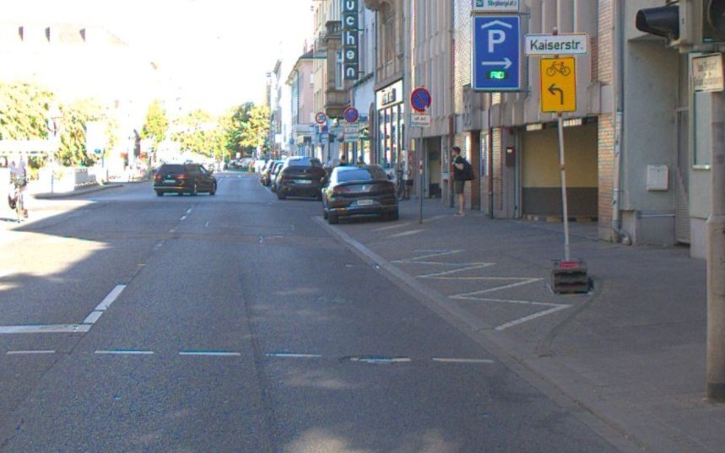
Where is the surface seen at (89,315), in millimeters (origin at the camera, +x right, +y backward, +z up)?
(-2715, -13432, -852)

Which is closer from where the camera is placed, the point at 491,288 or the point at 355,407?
the point at 355,407

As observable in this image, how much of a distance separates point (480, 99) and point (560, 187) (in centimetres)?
367

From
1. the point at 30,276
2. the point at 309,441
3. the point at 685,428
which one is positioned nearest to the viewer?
the point at 309,441

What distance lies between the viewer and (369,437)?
25.9ft

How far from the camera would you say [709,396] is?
360 inches

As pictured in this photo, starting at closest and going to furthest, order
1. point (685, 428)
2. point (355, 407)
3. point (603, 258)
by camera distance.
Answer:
point (685, 428), point (355, 407), point (603, 258)

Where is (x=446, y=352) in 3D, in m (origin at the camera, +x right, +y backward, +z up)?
(0.71, -11.68, -1.01)

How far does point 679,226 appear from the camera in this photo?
22.5 metres

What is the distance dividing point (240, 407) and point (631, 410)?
251cm

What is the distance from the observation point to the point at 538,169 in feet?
112

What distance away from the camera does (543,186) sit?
3411 cm

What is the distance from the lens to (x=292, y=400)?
9.02 metres

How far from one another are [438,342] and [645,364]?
7.10 ft

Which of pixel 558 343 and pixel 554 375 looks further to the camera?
pixel 558 343

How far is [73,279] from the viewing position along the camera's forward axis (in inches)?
706

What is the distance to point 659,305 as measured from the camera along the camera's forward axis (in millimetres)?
13687

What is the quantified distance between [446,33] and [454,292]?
2562 cm

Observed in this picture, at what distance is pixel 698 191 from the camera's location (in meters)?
19.3

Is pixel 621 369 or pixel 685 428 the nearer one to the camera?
pixel 685 428

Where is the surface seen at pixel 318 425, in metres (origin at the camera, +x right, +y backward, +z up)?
(-0.27, -8.16, -1.13)

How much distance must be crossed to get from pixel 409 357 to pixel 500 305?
12.7ft

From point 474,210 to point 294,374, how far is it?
26590 millimetres
